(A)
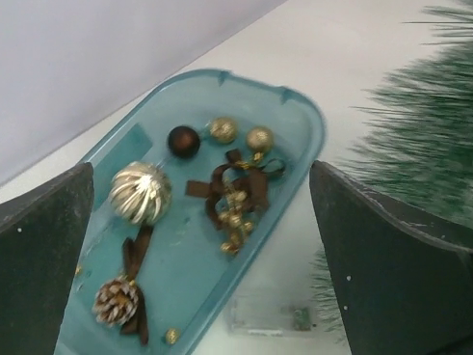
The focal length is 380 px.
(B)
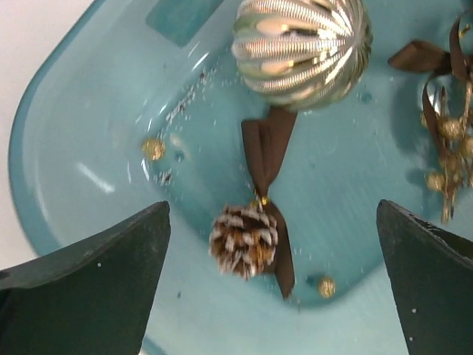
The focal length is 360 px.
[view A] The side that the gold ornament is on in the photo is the left.
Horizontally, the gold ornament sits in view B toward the left.
